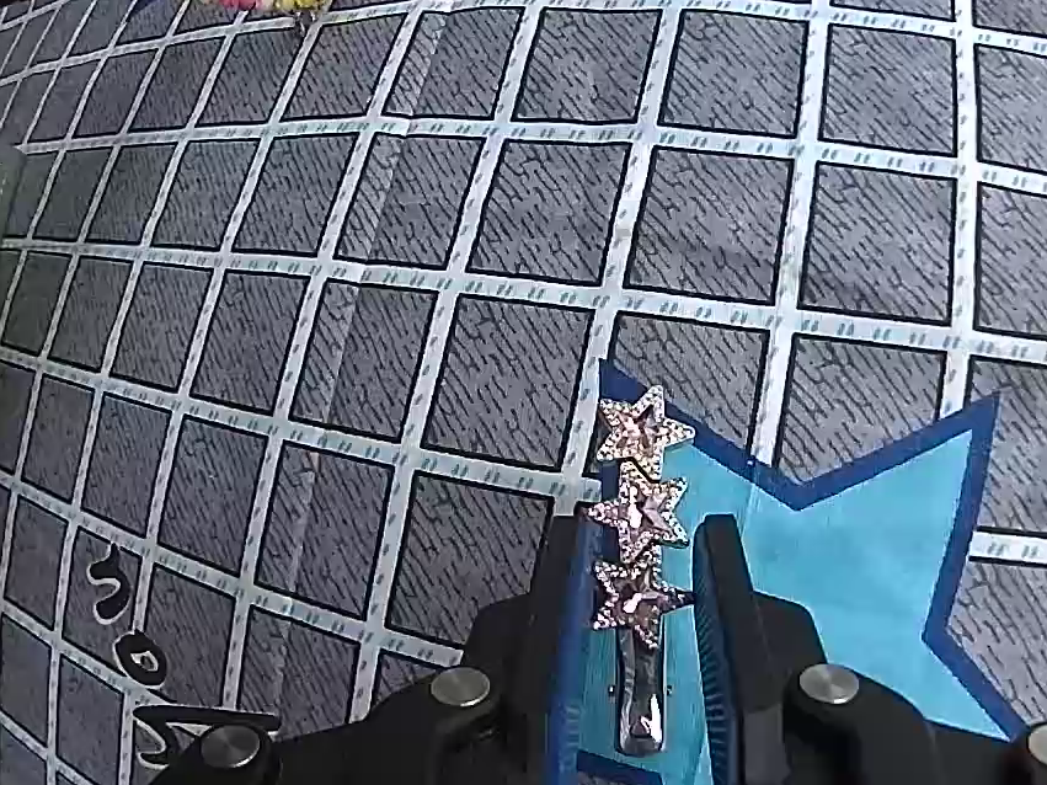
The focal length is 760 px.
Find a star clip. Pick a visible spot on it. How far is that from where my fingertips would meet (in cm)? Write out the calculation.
Where the fingertips would meet: pixel (642, 561), depth ≈ 12.9 cm
Star clip: pixel (640, 437), depth ≈ 13.3 cm
Ahead = object depth - fingertip depth = 13.3 - 12.9 = 0.4 cm
Right of the fingertips ≈ 0.0 cm
Down from the fingertips ≈ -2.2 cm
Straight-line distance = √(ahead² + right² + down²) = √(0.4² + 0.0² + (-2.2)²) = 2.2 cm
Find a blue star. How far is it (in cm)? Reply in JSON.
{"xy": [865, 543], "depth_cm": 14.8}
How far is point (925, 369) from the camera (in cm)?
15.6
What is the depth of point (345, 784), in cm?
6.1
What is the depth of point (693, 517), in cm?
15.5
